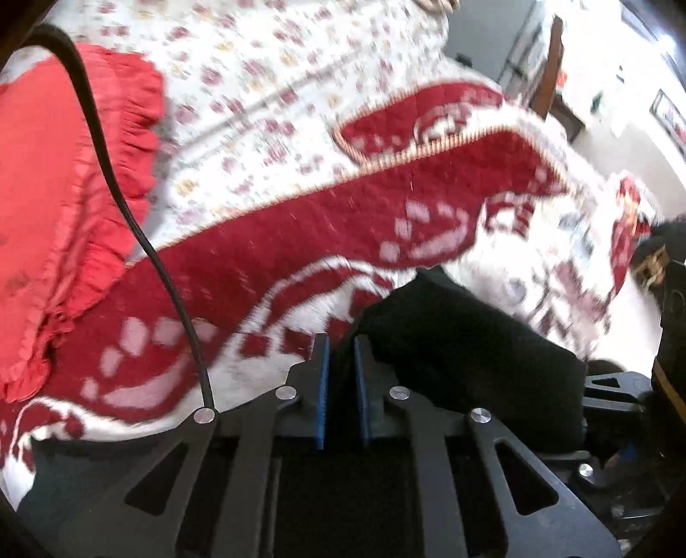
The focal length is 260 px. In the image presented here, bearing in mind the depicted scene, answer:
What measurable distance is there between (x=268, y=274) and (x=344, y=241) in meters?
0.07

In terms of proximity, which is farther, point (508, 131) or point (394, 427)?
point (508, 131)

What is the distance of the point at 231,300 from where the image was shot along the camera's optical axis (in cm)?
17.0

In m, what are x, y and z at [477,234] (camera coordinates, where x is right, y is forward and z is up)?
(0.141, 0.243, 0.048)

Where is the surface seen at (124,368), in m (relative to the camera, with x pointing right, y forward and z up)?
(-0.143, 0.125, -0.058)

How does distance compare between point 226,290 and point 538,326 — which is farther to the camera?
point 538,326

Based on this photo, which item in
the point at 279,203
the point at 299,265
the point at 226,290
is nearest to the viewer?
the point at 226,290

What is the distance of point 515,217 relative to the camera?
0.920 ft

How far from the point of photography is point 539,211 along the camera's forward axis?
0.28 metres

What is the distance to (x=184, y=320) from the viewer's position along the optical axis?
0.498ft

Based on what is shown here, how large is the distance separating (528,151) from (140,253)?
1.614 ft

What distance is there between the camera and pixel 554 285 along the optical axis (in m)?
0.22

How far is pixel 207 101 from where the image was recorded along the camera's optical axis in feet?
0.80

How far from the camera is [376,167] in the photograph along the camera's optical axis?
0.28 meters

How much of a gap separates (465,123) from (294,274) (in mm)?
367

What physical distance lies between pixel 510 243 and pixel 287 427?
288 millimetres

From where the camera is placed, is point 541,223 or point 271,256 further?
point 541,223

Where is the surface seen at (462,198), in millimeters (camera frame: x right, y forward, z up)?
(145, 278, 98)

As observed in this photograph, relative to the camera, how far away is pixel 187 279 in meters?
0.17

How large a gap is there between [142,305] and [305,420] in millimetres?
159

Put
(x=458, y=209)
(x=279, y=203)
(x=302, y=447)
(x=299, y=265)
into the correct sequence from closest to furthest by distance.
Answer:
1. (x=302, y=447)
2. (x=299, y=265)
3. (x=279, y=203)
4. (x=458, y=209)

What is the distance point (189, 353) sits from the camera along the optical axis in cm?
14.0

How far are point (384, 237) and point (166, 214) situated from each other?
251 mm
